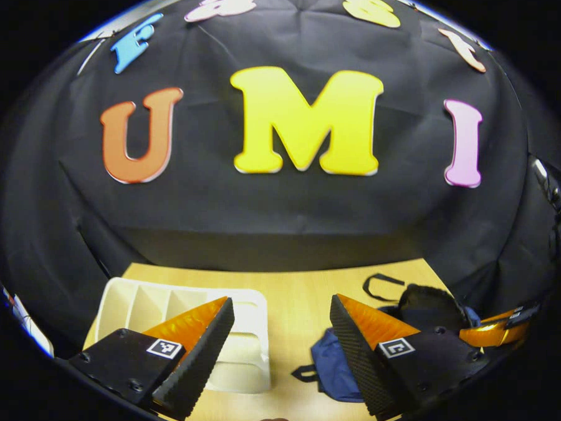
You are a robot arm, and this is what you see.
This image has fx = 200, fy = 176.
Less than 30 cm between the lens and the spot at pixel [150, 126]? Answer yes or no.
No.
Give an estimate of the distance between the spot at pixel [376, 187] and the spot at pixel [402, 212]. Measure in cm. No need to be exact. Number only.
14
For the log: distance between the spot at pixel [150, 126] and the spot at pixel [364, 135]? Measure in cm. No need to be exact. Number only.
53
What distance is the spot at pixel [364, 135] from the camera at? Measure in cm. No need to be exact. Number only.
39
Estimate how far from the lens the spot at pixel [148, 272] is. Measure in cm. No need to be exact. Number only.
51
